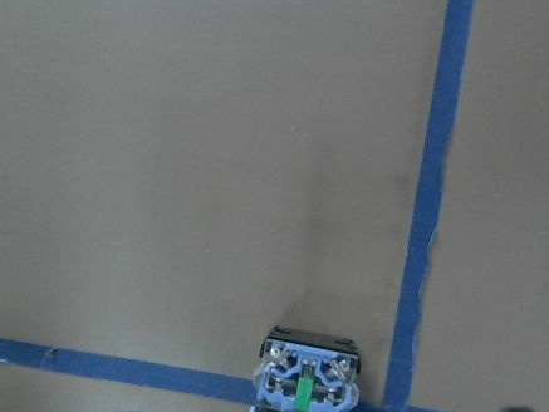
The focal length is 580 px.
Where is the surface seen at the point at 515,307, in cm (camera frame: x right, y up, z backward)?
(9.1, -3.8, -22.1)

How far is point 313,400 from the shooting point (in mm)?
199

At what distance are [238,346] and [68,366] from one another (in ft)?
0.229

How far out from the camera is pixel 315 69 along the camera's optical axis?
228 millimetres

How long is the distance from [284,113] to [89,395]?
13.7 centimetres

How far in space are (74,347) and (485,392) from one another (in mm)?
162

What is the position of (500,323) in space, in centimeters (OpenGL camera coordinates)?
(8.6, -4.5, -22.1)

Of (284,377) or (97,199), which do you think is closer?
(284,377)

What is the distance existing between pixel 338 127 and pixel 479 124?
0.175 ft

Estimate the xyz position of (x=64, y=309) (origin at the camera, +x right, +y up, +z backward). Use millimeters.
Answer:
(-85, -42, -235)

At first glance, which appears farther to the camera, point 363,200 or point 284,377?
point 363,200

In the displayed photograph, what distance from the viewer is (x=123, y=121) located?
23.4 cm

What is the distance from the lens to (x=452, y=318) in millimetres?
223

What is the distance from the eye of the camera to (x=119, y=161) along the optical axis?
23.4 cm

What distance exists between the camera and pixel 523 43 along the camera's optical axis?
0.222 meters

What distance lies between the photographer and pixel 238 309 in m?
0.230

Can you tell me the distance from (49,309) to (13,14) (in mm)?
121

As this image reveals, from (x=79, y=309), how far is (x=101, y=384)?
32 millimetres

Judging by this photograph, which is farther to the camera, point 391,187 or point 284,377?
point 391,187

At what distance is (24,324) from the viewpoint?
0.775ft

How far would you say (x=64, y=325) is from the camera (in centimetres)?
23.5
